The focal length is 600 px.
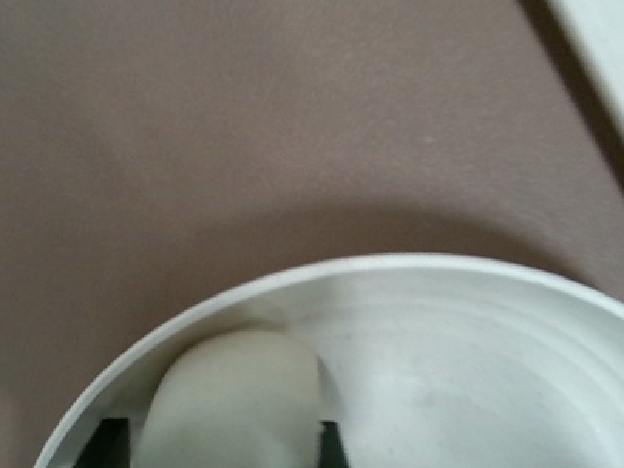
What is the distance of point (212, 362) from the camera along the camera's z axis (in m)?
0.140

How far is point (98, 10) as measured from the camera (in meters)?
0.137

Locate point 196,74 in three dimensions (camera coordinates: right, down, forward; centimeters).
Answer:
(-2.8, -3.8, 14.2)

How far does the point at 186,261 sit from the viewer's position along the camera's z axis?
0.152 metres

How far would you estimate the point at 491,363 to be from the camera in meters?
0.157

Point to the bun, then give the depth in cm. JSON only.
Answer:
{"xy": [223, 450], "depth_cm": 12.8}

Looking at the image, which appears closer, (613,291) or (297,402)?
(297,402)

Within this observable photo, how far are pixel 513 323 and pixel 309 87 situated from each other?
77mm

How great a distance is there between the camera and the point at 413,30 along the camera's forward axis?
14.3 cm

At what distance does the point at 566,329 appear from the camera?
0.154 metres

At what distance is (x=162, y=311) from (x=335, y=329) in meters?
0.045

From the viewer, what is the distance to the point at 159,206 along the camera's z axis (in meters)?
0.149

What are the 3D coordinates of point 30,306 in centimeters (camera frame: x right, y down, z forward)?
(-7.5, 1.9, 15.2)

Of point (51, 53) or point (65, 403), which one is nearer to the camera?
point (51, 53)

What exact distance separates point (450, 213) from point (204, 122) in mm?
65

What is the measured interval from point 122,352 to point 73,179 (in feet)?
0.157

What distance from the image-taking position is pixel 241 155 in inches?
5.79
